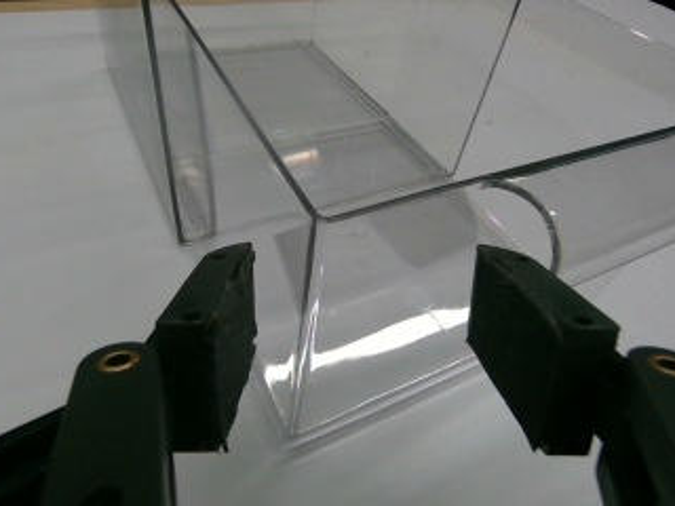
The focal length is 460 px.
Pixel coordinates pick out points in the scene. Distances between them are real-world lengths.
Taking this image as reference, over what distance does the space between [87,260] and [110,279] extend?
1.7 cm

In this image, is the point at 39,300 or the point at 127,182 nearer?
the point at 39,300

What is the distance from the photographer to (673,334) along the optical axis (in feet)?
0.73

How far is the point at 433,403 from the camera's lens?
0.18 metres

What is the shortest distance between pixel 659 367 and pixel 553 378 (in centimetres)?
1.4

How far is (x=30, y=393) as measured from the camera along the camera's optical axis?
158 millimetres

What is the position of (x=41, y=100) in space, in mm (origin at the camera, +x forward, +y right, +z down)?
(283, -189, -98)

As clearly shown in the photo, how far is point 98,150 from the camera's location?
256 mm

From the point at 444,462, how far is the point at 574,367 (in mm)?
108

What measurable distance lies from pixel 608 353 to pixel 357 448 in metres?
0.11

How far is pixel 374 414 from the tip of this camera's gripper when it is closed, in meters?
0.08

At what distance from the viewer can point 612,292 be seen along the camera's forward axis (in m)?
0.23

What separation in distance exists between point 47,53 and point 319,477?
1.137 feet

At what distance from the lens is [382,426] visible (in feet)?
0.56

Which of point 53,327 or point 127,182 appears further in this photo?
point 127,182

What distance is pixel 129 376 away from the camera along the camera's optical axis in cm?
6.3

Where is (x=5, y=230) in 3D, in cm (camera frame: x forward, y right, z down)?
(20.8, -15.7, -1.0)

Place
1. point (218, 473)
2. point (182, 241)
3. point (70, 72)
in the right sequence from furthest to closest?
point (70, 72)
point (182, 241)
point (218, 473)

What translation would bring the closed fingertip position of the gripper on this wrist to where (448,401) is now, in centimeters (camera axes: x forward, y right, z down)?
(6.6, 3.8, 5.0)

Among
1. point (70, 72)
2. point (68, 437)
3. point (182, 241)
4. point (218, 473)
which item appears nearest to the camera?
point (68, 437)

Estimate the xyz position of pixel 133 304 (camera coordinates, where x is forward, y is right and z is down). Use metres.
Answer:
(0.189, -0.086, 0.022)

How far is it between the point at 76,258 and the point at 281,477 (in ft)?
0.44

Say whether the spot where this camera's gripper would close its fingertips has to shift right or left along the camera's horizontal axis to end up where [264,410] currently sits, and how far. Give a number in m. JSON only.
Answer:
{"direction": "left", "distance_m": 0.032}

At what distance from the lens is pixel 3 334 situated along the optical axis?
173 millimetres

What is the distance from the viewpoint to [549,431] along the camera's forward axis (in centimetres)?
7.4

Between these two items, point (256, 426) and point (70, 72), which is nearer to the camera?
point (256, 426)

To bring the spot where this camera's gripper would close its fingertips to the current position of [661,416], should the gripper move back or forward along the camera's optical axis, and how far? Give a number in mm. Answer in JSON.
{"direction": "back", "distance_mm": 57}
